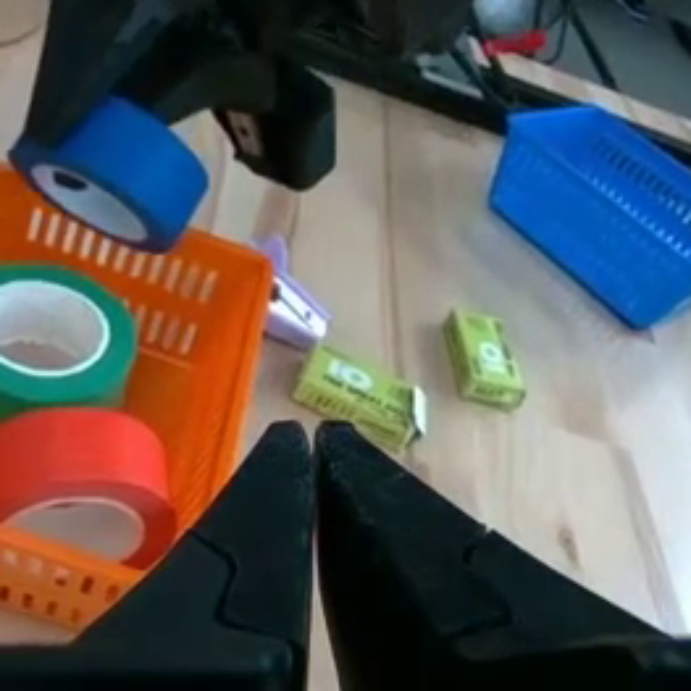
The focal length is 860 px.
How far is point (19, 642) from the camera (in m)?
0.247
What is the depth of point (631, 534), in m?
0.364
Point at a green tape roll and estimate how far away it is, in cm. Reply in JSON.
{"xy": [38, 329], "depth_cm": 27.6}
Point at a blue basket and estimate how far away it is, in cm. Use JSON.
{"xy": [647, 235], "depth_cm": 46.2}
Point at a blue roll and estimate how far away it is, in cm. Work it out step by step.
Position in the image: (127, 179)
Opposite edges: (79, 218), (149, 113)
Size in pixels = √((149 - 79)² + (218 - 113)²) = 126 px
Actual size ≈ 4.1 cm
Distance = focal length × actual size / size in pixels = 860 × 4.1 / 126 = 28.0 cm
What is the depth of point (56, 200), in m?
0.275
